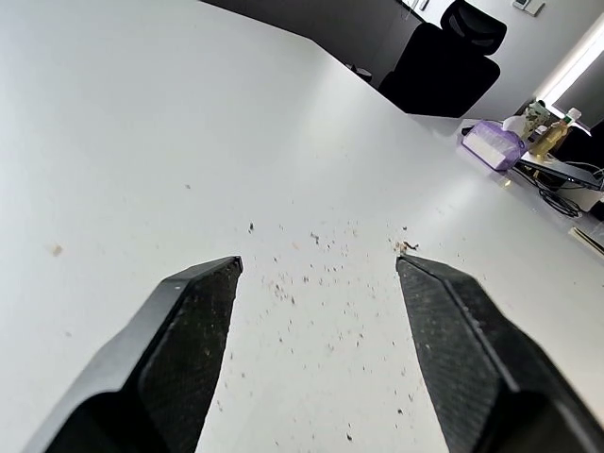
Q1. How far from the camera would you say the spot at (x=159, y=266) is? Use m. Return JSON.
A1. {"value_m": 0.125}

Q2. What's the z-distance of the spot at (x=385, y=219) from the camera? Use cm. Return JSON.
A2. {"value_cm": 24.3}

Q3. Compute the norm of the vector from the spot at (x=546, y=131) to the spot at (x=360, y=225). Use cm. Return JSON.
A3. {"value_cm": 120.1}

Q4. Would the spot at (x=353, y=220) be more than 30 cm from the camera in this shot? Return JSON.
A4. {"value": false}

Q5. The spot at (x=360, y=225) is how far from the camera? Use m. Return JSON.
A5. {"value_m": 0.219}

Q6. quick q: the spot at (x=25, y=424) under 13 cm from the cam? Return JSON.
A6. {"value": true}

